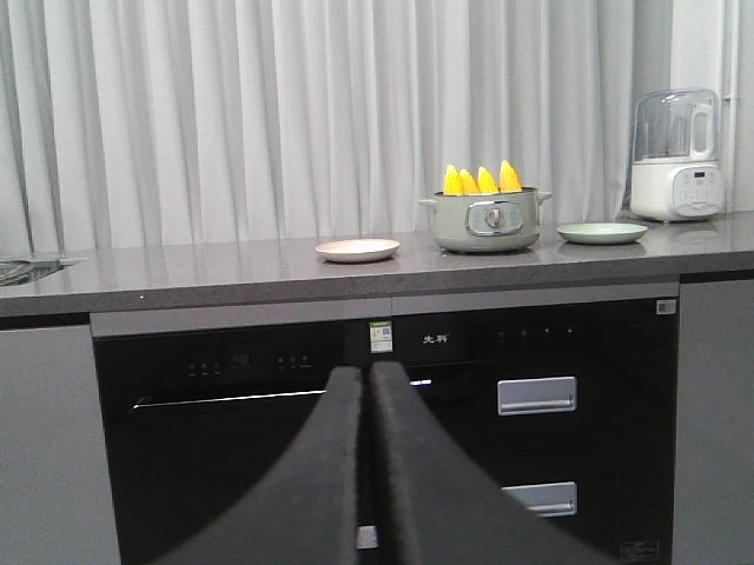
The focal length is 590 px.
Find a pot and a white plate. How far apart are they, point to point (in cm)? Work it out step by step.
Pot: pixel (501, 220), depth ≈ 123.5 cm
White plate: pixel (601, 234), depth ≈ 130.1 cm
Offset across the image ≈ 23.6 cm
Depth offset = 130.1 - 123.5 = 6.6 cm
Distance = sqrt(offset across the image^2 + depth offset^2) = sqrt(23.6^2 + 6.6^2) = 24.5 cm
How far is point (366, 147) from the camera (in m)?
1.733
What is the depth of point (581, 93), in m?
1.727
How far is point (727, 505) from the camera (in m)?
1.279
